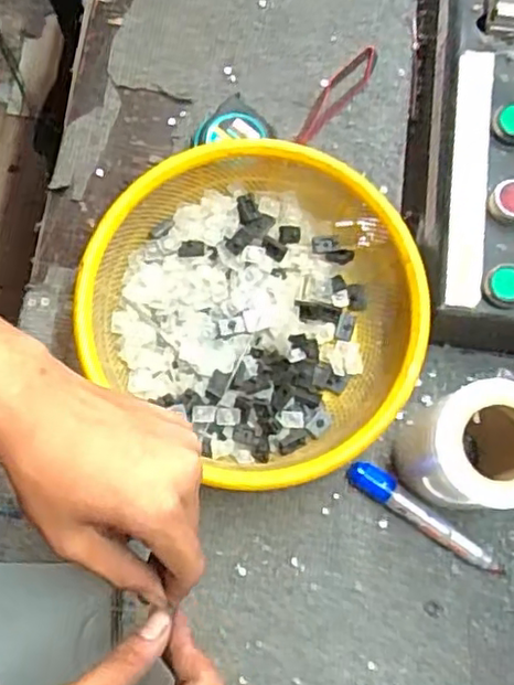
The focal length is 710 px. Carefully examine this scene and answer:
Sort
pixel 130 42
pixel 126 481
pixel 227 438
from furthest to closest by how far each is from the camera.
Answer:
1. pixel 130 42
2. pixel 227 438
3. pixel 126 481

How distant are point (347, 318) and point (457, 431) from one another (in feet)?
0.41

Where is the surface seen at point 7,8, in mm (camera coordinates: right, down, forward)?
(-574, -763, 1607)

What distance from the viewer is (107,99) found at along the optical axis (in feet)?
1.93

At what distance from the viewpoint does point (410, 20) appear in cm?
61.1

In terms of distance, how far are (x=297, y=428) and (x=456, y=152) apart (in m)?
0.23

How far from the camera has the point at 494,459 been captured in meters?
0.44

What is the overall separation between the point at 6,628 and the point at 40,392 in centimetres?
21.2

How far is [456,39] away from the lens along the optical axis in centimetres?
53.4

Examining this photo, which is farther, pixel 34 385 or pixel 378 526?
pixel 378 526

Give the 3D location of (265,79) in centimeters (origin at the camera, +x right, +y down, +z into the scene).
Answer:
(0.6, -21.7, 59.4)

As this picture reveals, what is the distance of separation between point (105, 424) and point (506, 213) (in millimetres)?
305

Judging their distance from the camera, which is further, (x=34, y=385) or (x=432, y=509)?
(x=432, y=509)

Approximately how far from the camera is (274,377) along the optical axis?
1.667 ft

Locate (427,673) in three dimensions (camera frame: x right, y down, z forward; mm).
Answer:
(120, 235, 502)

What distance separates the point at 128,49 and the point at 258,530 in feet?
1.34

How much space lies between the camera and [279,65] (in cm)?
59.6

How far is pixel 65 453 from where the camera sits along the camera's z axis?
34.5 cm

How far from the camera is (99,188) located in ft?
1.89

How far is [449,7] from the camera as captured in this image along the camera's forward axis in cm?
54.6

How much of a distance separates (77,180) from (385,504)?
348 millimetres

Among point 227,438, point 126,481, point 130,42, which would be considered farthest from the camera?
point 130,42
